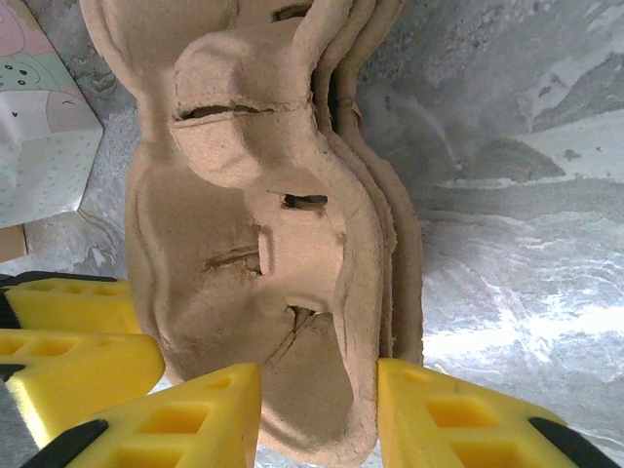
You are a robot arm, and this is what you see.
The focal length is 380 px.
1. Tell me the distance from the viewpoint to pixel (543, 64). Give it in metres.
Roughly 0.108 m from the viewpoint.
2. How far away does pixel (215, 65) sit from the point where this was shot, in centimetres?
9.3 cm.
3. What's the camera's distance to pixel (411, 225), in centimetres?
10.0 cm, roughly.
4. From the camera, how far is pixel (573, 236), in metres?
Its depth is about 0.117 m.
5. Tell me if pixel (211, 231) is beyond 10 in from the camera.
No
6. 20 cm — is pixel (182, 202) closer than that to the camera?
Yes
